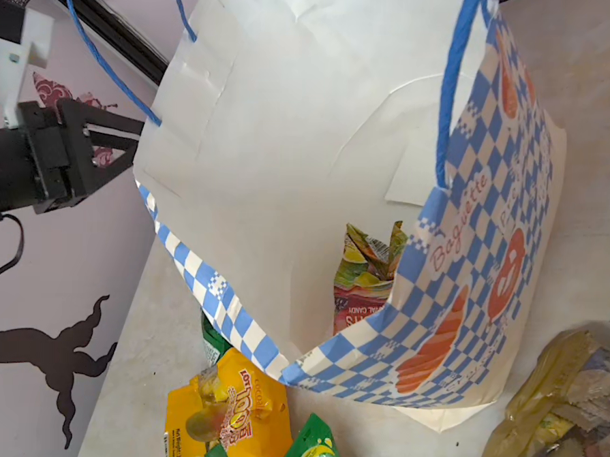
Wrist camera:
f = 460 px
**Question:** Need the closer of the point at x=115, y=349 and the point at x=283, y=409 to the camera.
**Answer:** point at x=283, y=409

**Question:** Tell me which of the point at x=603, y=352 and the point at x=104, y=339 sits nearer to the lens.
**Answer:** point at x=603, y=352

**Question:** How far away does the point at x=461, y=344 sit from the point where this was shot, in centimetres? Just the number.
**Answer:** 25.2

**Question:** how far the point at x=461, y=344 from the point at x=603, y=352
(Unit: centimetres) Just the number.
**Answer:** 14.5

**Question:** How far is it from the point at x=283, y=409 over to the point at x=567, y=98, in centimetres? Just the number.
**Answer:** 39.0

